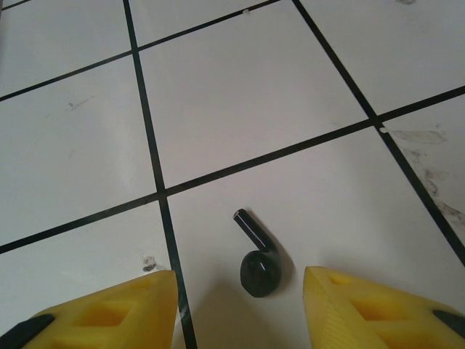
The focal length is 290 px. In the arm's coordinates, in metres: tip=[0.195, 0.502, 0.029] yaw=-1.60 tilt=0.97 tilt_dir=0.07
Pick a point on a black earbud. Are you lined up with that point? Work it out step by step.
Black earbud: pixel (262, 265)
Where the gripper would land, going straight down: (242, 287)
Offset right in the picture ≈ 0.008 m
Offset up in the picture ≈ 0.007 m
Picture right, in the arm's axes = (cos(yaw), sin(yaw)) = (cos(-1.60), sin(-1.60)) = (-0.029, -1.000)
Picture up, in the arm's axes = (-sin(yaw), cos(yaw)) = (1.000, -0.029)
Move = offset right · picture right + offset up · picture up = 0.008 · (-0.029, -1.000) + 0.007 · (1.000, -0.029) = (0.007, -0.008) m
New position = tip + move = (0.195, 0.502) + (0.007, -0.008) = (0.202, 0.494) m
Length of the move = √(0.007² + (-0.008)²) = 0.011 m
Lined up (within 0.02 m)? 0.011 < 0.02, so yes
